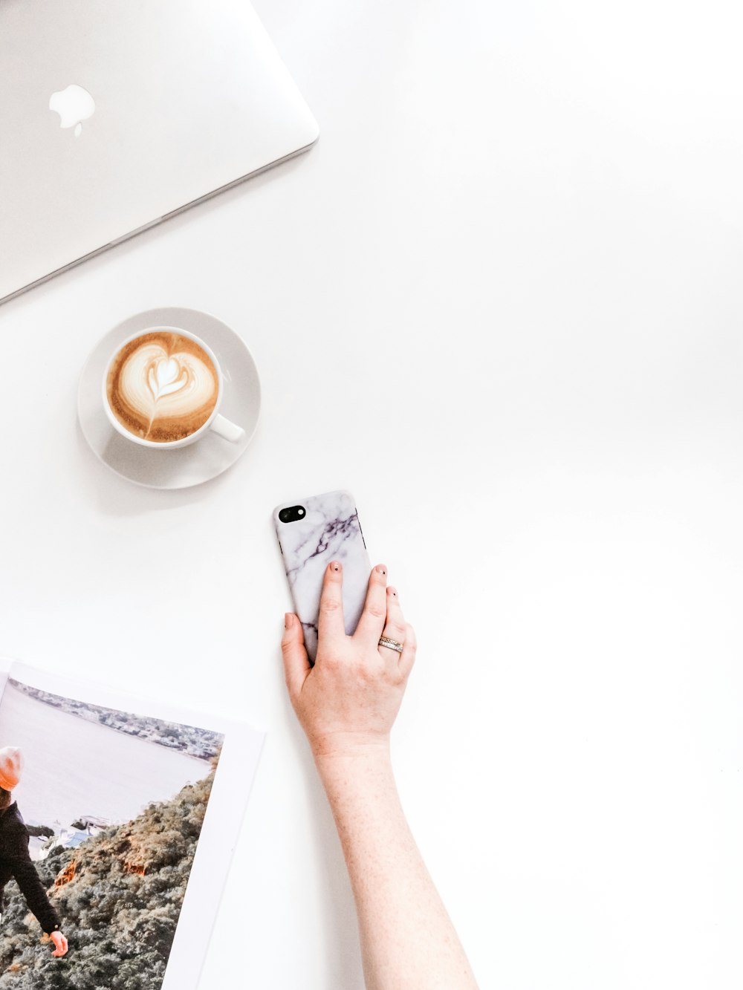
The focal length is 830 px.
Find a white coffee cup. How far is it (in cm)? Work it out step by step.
Location: (204, 428)
Edge pixels: (111, 354), (237, 443)
Span in pixels = sqrt((237 - 111)**2 + (443 - 354)**2) = 154 px
Real span ~ 11.7 cm
Distance from the camera = focal length * real span / span in pixels = 830 * 11.7 / 154 = 63.1 cm
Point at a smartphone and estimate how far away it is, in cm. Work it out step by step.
Location: (315, 550)
Edge pixels: (313, 662), (317, 495)
Span in pixels = sqrt((317 - 313)**2 + (662 - 495)**2) = 167 px
Real span ~ 13.4 cm
Distance from the camera = focal length * real span / span in pixels = 830 * 13.4 / 167 = 66.6 cm
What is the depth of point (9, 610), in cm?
65.8
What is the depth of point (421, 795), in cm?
65.2
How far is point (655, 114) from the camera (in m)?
0.716
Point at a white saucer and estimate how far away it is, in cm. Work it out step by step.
Location: (204, 448)
Edge pixels: (103, 461), (246, 347)
Span in pixels = sqrt((246 - 103)**2 + (461 - 347)**2) = 183 px
Real span ~ 14.5 cm
Distance from the camera = focal length * real span / span in pixels = 830 * 14.5 / 183 = 65.8 cm
